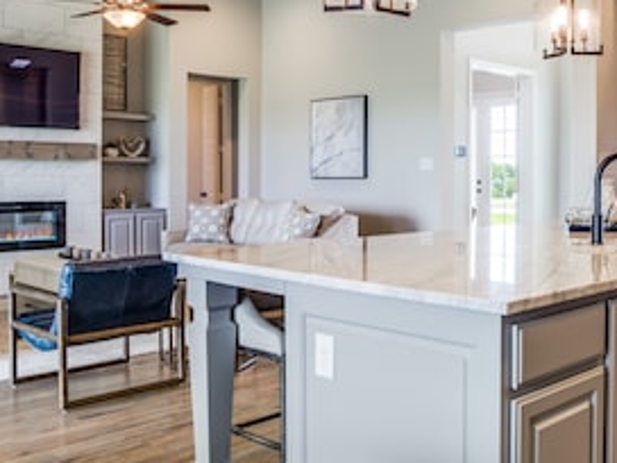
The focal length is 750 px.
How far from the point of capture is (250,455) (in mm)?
3167

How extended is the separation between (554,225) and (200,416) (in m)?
1.88

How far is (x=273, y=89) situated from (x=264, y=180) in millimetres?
1026

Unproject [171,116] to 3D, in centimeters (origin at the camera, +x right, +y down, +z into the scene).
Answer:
(-136, -120, 812)

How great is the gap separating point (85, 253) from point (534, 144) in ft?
16.7

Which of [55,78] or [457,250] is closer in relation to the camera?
[457,250]

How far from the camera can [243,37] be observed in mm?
8464

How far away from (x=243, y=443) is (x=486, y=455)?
5.95 ft

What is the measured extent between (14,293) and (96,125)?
366cm

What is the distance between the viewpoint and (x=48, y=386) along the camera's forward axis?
4299mm

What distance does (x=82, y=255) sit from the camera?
169 inches

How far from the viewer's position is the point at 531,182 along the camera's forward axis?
308 inches

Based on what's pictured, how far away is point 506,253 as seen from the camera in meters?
2.40

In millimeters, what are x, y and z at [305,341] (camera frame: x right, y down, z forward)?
(2, 293, 2088)

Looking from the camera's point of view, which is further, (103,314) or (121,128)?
(121,128)

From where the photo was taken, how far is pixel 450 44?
658 centimetres

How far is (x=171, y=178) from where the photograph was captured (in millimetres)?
8270

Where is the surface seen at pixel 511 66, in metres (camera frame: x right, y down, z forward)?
(2.12, -1.72, 7.56)

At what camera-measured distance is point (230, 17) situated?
8.34 metres

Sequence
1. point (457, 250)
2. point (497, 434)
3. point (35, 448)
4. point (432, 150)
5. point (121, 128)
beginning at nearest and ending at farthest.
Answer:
1. point (497, 434)
2. point (457, 250)
3. point (35, 448)
4. point (432, 150)
5. point (121, 128)

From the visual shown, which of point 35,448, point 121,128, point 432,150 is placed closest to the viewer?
point 35,448

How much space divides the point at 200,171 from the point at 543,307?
7.58m

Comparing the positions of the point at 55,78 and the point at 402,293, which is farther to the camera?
the point at 55,78
